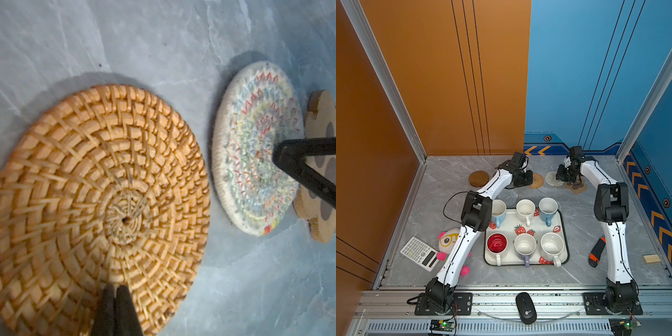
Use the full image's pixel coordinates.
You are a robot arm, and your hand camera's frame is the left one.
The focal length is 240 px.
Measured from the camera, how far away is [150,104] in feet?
0.355

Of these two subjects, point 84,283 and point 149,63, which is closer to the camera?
point 84,283

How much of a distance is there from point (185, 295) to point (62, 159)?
0.092 metres

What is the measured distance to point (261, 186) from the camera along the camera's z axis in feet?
0.573

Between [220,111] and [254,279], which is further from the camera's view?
[254,279]

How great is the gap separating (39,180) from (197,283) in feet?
0.353

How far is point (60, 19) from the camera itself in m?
0.082

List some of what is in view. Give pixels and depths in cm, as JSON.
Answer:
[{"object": "whitish woven coaster", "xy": [255, 144], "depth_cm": 16.6}]

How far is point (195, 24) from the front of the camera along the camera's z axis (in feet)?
0.437

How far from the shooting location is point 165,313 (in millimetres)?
121

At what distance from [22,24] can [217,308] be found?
0.171 meters

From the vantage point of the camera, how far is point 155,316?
11.5cm

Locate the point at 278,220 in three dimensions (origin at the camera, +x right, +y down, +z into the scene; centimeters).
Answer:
(7.4, 3.5, 19.3)

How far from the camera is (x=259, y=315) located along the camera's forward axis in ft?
0.639

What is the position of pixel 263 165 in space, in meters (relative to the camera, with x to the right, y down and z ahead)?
(0.059, -0.002, 0.174)

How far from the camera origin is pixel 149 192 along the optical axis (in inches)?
4.29

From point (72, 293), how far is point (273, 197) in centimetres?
14.7

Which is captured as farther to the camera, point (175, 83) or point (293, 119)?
point (293, 119)
